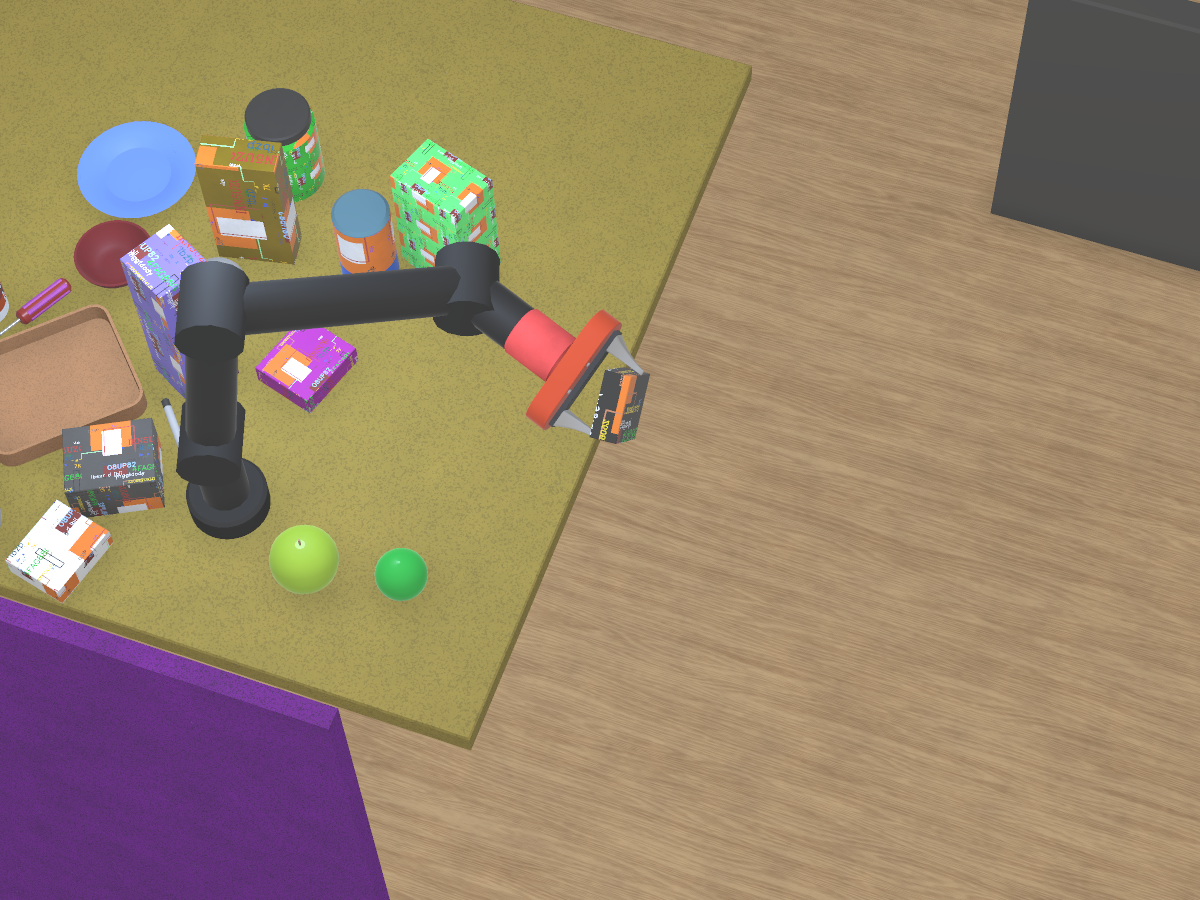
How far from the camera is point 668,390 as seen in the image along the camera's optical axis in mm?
3870

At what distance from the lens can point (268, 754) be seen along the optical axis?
226.1 cm

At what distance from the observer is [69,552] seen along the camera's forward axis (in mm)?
2831

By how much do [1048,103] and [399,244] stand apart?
3.728ft

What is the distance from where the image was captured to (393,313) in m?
2.655

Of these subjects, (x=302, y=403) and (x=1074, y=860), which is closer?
(x=302, y=403)

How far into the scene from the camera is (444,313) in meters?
2.702

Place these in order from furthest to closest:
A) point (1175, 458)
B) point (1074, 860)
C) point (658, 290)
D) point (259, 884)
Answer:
point (1175, 458) → point (1074, 860) → point (658, 290) → point (259, 884)

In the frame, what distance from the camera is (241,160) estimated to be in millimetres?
2893

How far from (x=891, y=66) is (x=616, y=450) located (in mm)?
817

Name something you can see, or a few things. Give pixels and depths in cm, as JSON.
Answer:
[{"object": "bowl", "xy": [107, 251], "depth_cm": 305.4}, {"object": "can", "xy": [364, 232], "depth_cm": 291.5}]

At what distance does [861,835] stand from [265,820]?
4.240 feet

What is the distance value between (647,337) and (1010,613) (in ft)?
2.240

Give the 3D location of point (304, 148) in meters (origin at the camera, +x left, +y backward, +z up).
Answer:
(0.337, -3.007, 0.344)

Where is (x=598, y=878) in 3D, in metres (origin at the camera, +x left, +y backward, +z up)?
(0.002, -3.497, -0.569)

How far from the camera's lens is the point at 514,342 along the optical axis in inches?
106.17

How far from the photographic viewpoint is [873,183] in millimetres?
4045
